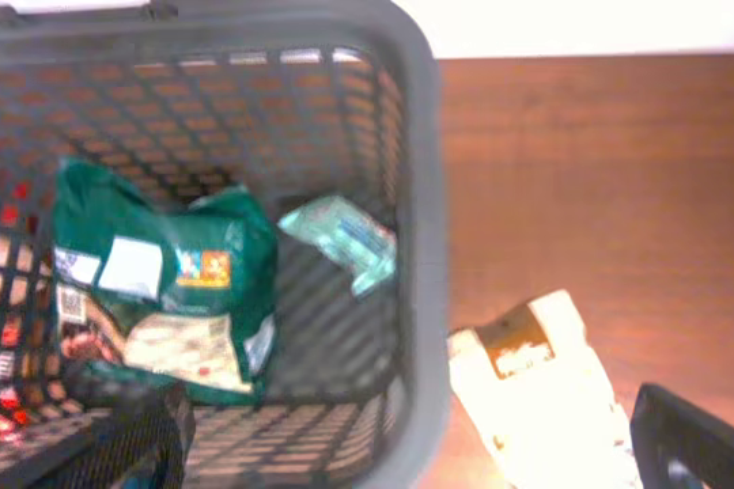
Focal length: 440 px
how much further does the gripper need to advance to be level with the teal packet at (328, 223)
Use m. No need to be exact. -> 0.36
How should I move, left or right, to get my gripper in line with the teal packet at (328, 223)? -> left
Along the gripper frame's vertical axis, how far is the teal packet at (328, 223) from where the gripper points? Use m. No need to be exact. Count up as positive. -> -0.10
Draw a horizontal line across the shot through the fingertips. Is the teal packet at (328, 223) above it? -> yes
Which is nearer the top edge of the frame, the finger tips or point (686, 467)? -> the finger tips
